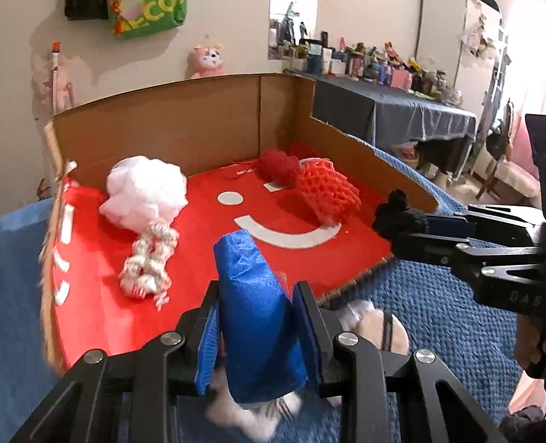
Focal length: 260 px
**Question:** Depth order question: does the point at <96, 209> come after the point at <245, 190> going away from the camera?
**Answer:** No

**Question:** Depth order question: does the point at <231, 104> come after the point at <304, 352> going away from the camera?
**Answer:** Yes

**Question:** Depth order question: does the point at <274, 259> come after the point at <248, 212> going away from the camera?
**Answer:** No

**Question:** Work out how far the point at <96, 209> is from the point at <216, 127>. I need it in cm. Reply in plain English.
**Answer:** That's roughly 19.1 centimetres.

